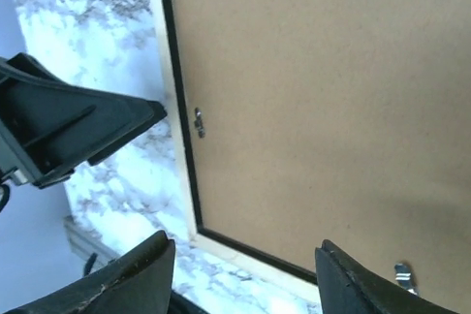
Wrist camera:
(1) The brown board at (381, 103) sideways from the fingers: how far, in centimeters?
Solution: right by 6.5 cm
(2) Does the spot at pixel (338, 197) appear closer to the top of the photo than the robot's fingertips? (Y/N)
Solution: Y
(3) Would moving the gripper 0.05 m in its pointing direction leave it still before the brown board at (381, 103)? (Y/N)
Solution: Y
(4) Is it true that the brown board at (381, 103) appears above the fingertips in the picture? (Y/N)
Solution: Y
